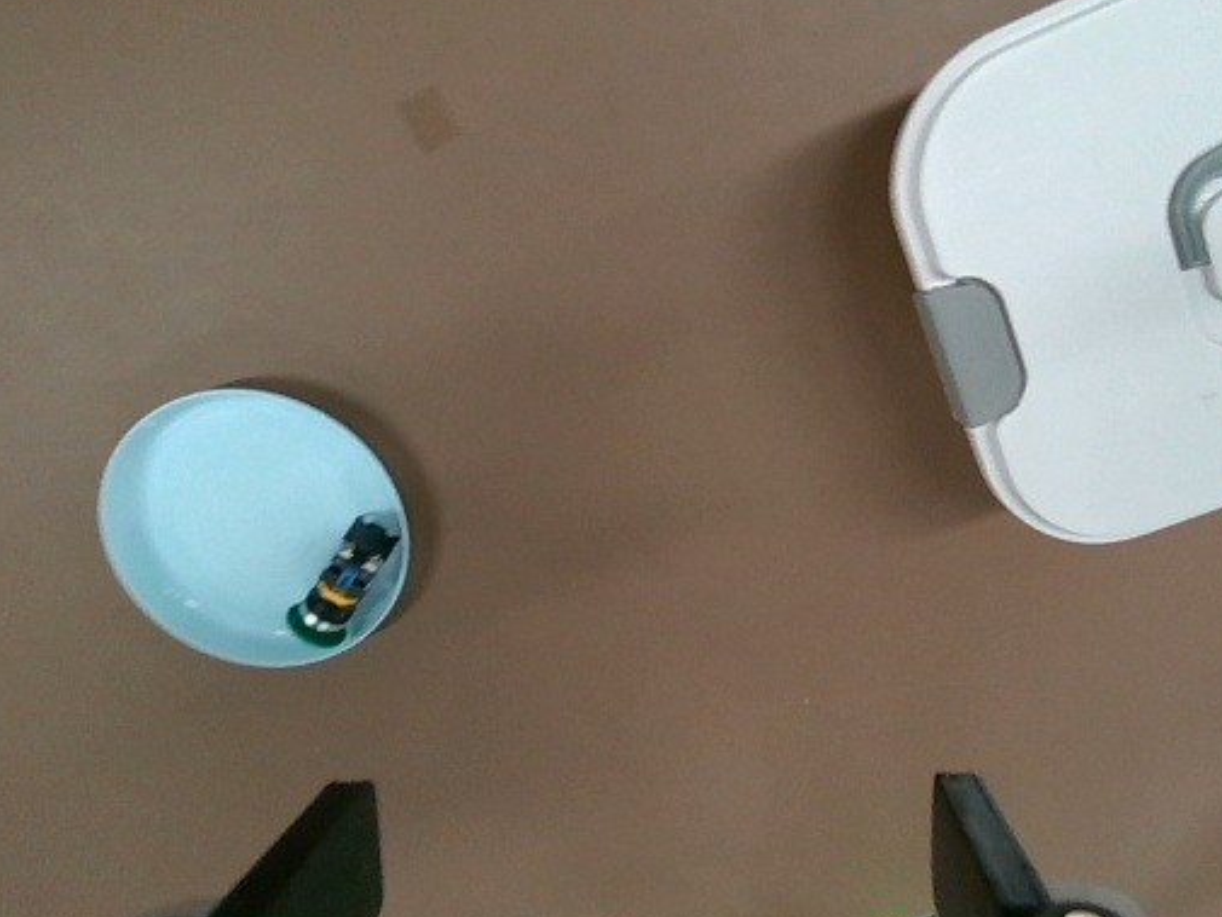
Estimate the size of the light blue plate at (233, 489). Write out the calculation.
Actual size ~ 18.6 cm
Edge pixels: (112, 457), (395, 598)
Apparent size = sqrt((395 - 112)**2 + (598 - 457)**2) = 316 px
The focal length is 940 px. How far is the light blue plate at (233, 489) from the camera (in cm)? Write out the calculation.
Distance from the camera = focal length * actual size / apparent size = 940 * 18.6 / 316 = 55.3 cm
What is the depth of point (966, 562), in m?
0.61
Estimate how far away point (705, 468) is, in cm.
58.6
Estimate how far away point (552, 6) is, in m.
0.50
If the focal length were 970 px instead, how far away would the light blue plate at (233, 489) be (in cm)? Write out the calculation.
Distance from the camera = focal length * actual size / apparent size = 970 * 18.6 / 316 = 57.1 cm
